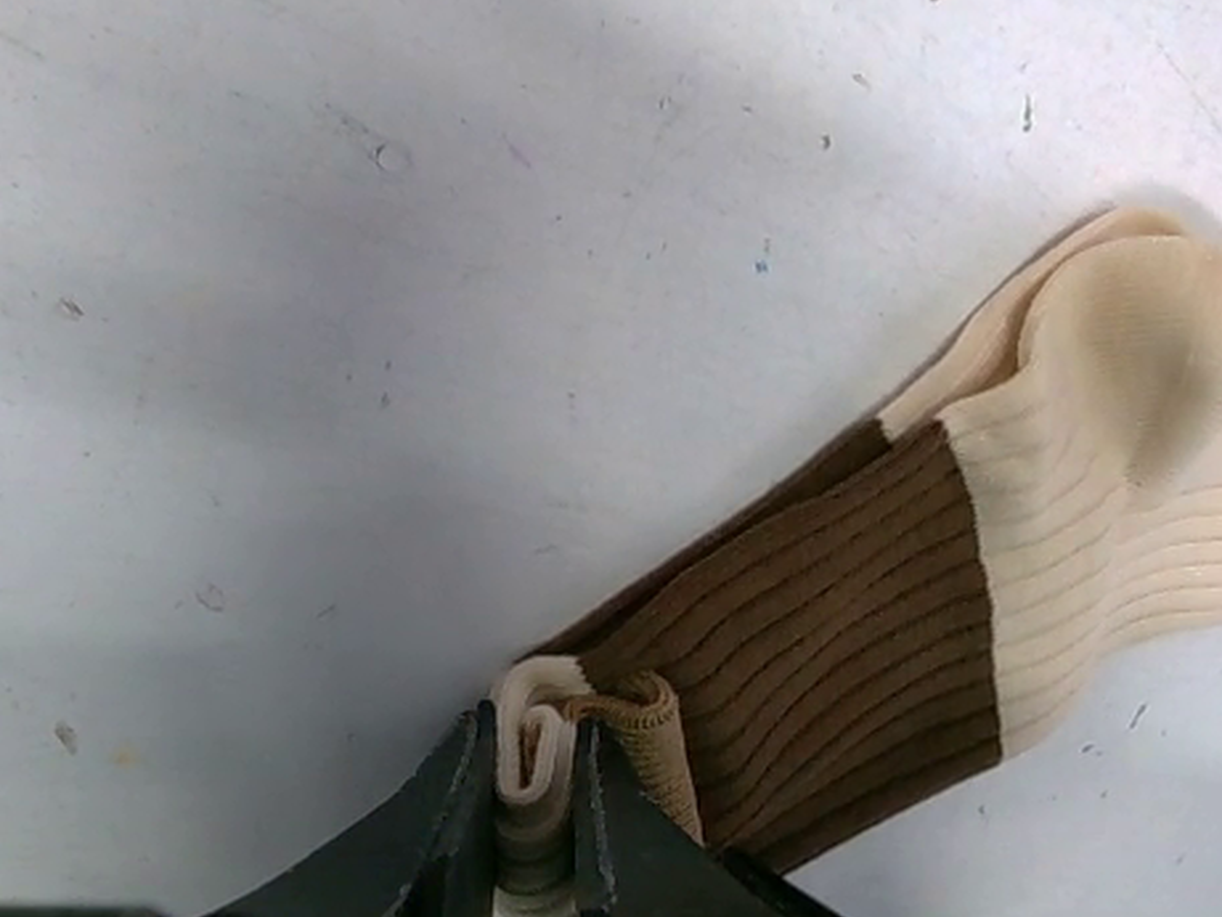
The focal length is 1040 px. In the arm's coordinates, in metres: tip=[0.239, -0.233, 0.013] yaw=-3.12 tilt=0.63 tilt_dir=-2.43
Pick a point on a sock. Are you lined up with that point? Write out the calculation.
Sock: at (1172, 435)
Spot straight below the gripper: (540, 739)
Error right in the image ≈ 0.123 m
Error up in the image ≈ 0.027 m
Image right, in the arm's axes = (cos(yaw), sin(yaw)) = (cos(-3.12), sin(-3.12)) = (-1.000, -0.022)
Image up, in the arm's axes = (-sin(yaw), cos(yaw)) = (0.022, -1.000)
Move = error right × image right + error up × image up = 0.123 × (-1.000, -0.022) + 0.027 × (0.022, -1.000) = (-0.122, -0.030) m
Target = tip + move = (0.239, -0.233) + (-0.122, -0.030) = (0.117, -0.263) m
Distance to move = √((-0.122)² + (-0.030)²) = 0.126 m
Lined up (within 0.02 m)? 0.126 ≥ 0.02, so no
